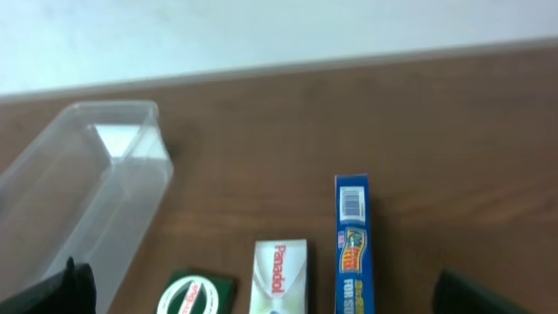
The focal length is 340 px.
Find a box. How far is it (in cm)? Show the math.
Pixel: (354, 297)
Edges: (336, 267), (372, 267)
Span in pixels = 372 - 336 = 36 px
Real span ≈ 2.3 cm
Depth = focal length × real span / span in pixels = 340 × 2.3 / 36 = 21.7 cm
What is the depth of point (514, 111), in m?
0.446
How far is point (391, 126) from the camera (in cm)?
45.9
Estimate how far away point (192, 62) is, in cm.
61.2
